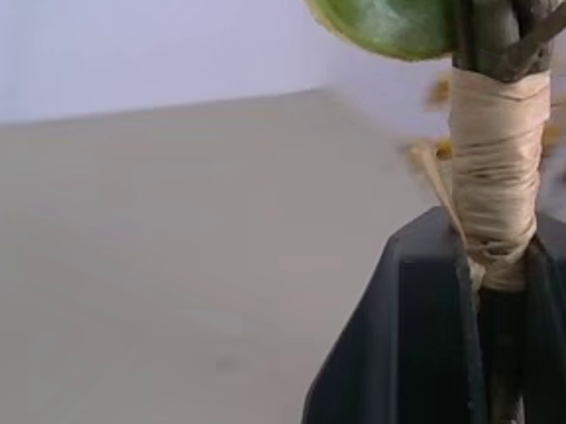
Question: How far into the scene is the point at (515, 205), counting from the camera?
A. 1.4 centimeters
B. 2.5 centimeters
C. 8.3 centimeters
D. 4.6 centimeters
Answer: C

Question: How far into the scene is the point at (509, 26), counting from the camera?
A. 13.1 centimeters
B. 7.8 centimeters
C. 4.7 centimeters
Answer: B

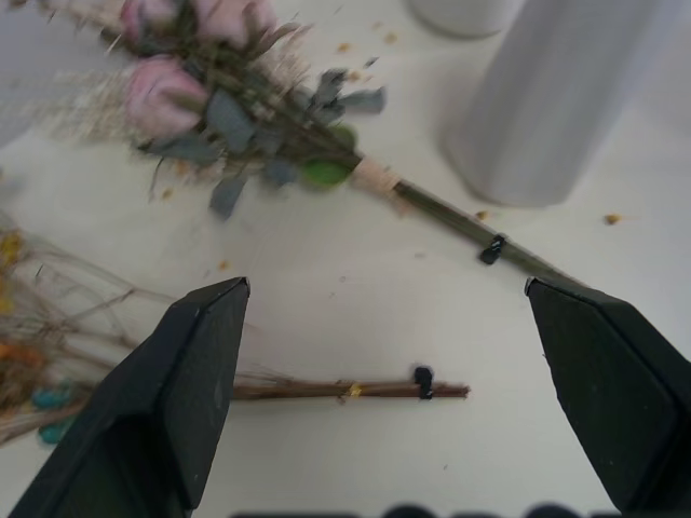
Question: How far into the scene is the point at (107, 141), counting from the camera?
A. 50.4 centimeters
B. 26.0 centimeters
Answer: B

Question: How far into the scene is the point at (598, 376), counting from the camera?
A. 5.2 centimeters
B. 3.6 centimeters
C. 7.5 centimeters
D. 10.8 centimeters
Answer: C

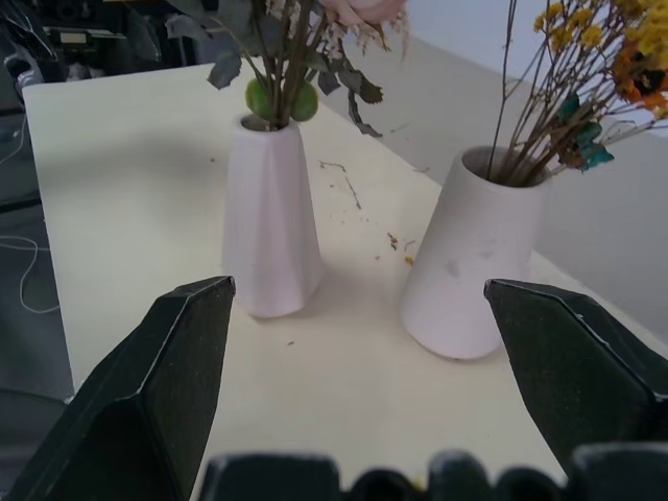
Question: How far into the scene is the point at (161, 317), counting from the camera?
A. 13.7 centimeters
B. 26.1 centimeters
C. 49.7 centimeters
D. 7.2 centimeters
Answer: D

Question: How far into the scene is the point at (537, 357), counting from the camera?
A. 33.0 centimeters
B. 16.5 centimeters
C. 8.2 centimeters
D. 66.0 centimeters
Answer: C

